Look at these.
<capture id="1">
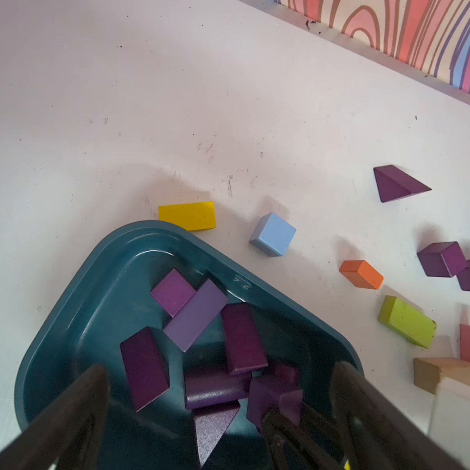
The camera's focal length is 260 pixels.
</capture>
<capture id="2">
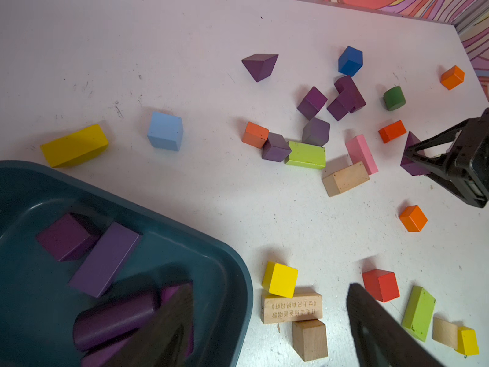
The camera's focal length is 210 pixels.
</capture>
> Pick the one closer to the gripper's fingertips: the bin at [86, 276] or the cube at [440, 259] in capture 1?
The bin
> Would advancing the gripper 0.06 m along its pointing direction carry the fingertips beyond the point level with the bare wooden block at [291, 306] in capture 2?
No
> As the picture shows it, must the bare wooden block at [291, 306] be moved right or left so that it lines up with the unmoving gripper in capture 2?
Left
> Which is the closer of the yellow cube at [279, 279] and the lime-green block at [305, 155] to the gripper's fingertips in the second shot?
The yellow cube
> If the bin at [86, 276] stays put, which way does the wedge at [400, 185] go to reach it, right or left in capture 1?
Left
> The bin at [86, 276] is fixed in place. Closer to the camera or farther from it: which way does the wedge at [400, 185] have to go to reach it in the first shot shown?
Closer
